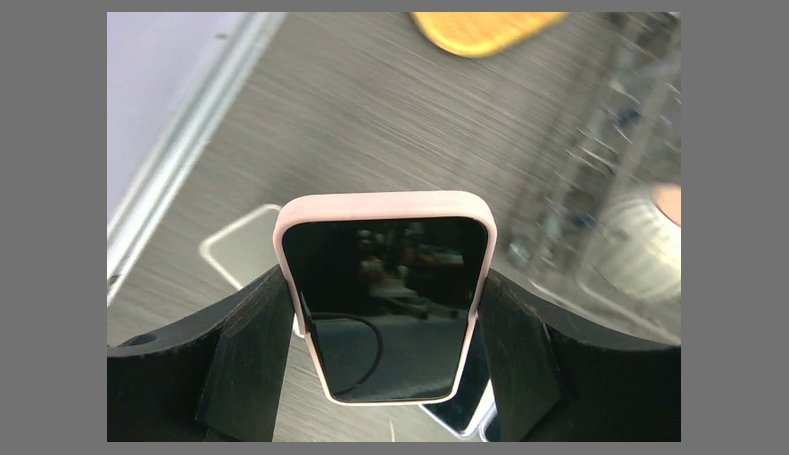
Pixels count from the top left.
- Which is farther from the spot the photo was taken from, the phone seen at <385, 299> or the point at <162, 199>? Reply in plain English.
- The point at <162, 199> is more distant.
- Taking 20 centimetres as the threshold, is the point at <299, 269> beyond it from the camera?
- No
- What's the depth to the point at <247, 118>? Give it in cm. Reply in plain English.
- I'd estimate 38 centimetres.
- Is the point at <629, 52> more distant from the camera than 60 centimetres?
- No
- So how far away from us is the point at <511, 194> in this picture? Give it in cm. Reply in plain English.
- The depth is 40 centimetres.
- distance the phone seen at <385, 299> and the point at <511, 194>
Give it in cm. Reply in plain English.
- My estimate is 31 centimetres.
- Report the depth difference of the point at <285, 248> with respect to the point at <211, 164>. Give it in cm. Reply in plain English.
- About -26 centimetres.
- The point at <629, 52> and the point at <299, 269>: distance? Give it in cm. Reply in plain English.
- I get 45 centimetres.
